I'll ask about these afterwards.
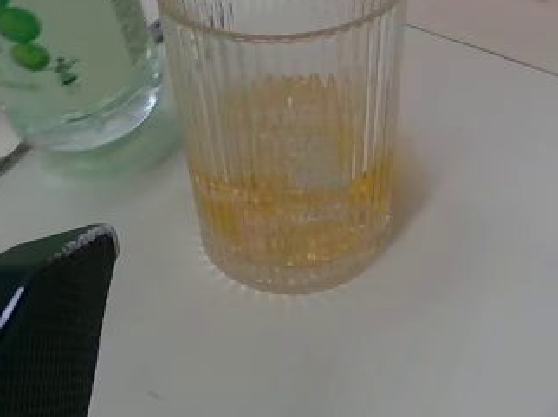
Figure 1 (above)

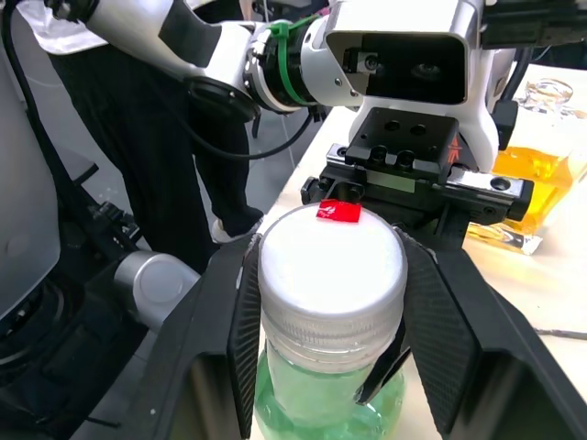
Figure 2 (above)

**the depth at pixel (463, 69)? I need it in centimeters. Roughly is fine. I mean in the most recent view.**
The z-distance from the camera to pixel (463, 69) is 10 cm.

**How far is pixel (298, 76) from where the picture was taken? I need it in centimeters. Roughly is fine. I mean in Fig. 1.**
Looking through the camera, pixel (298, 76) is about 17 cm away.

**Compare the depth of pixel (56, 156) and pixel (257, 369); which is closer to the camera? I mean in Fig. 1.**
Between pixel (56, 156) and pixel (257, 369), the one closer to the camera is pixel (257, 369).

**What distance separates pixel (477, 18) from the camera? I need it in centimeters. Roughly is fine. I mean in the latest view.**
The z-distance from the camera to pixel (477, 18) is 9 cm.

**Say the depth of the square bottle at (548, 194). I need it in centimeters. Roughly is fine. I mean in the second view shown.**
The camera is separated from the square bottle at (548, 194) by 27 cm.

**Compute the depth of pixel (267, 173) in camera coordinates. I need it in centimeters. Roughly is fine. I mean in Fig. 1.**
Pixel (267, 173) sits 19 cm from the camera.

